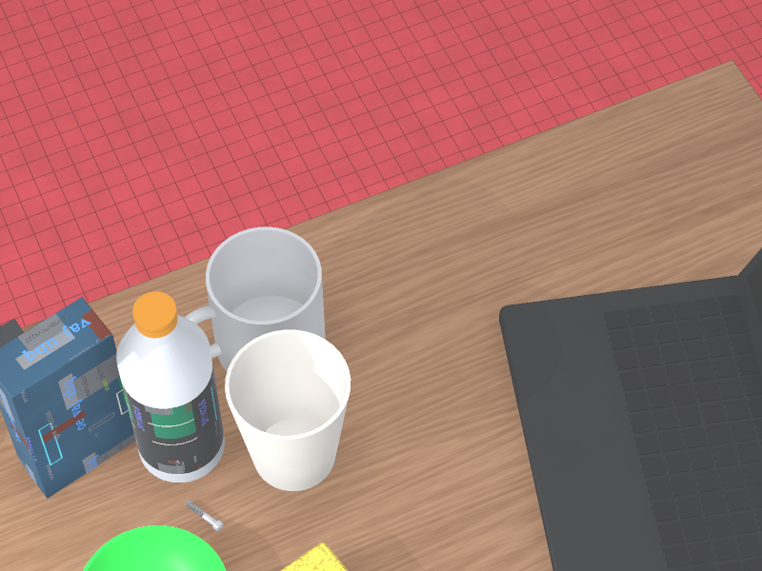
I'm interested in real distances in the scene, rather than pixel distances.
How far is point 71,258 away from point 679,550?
1.28 m

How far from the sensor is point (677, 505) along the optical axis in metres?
1.41

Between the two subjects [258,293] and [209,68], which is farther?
[209,68]

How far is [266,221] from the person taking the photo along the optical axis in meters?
2.50

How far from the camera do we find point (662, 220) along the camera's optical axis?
5.135 ft

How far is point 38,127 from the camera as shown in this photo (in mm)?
2589

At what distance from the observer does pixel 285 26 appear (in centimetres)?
268.6

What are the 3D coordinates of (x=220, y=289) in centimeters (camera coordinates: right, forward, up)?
(-12.7, 146.9, -0.3)

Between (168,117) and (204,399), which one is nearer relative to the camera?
(204,399)

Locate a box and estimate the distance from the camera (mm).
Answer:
(64, 397), 1338 mm

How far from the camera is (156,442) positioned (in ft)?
4.54

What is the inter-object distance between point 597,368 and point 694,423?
3.44 inches

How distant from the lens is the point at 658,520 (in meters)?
1.40

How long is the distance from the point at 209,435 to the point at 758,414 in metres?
0.43

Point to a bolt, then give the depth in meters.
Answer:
[205, 516], 1.414 meters

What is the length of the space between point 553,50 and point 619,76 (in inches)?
4.01

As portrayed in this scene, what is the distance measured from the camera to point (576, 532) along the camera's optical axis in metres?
1.40

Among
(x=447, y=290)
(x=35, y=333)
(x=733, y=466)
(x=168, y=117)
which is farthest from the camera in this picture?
(x=168, y=117)

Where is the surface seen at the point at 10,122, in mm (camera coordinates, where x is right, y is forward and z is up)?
(-515, 2595, 227)
